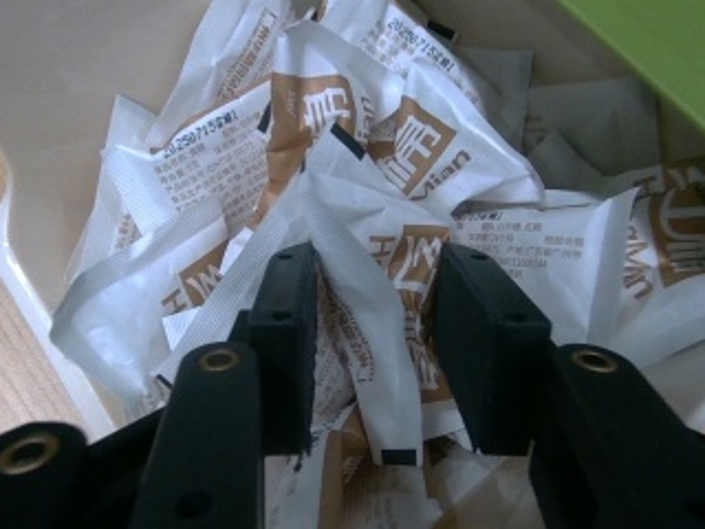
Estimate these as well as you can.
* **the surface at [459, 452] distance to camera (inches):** 4
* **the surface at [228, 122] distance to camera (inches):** 5
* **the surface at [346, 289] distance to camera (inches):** 3
